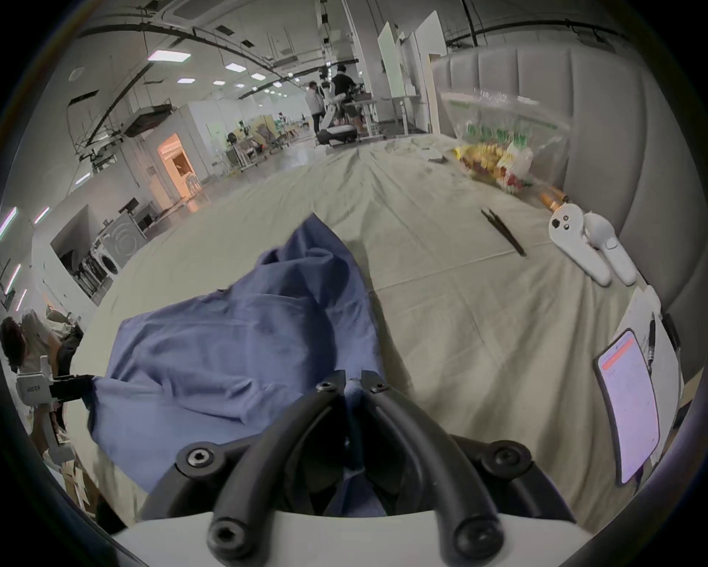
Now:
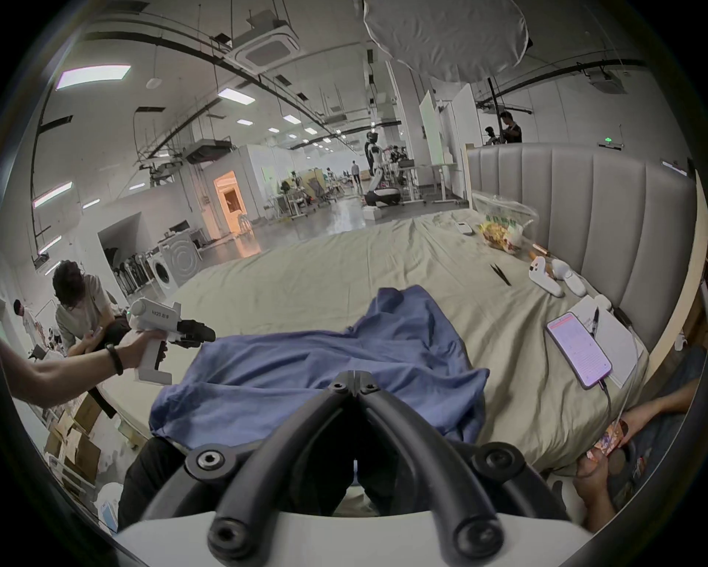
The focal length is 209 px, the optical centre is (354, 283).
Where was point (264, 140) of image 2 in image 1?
[210, 95]
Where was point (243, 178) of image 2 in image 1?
[187, 138]
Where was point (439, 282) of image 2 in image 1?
[384, 246]
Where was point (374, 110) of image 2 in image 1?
[329, 49]
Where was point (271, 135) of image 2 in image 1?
[217, 89]
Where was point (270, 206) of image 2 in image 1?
[218, 162]
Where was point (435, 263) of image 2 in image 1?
[380, 207]
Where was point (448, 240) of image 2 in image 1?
[406, 170]
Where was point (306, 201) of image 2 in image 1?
[256, 150]
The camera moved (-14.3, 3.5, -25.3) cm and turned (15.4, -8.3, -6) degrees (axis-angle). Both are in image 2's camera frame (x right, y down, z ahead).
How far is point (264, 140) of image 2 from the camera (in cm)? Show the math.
In image 1: (210, 95)
Lens distortion: too large to triangulate
Estimated depth ≈ 601.1 cm
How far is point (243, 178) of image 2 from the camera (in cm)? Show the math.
In image 1: (187, 138)
Lens distortion: too large to triangulate
Estimated depth ≈ 606.1 cm
